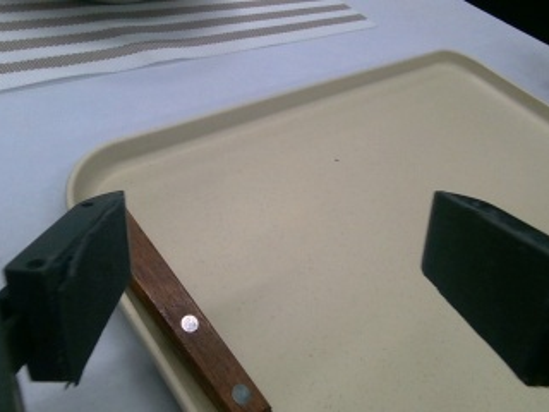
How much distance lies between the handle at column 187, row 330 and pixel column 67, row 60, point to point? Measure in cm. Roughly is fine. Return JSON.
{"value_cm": 18}
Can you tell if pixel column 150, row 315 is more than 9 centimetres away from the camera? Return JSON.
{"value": true}
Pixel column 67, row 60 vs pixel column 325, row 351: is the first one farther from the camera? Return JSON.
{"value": true}
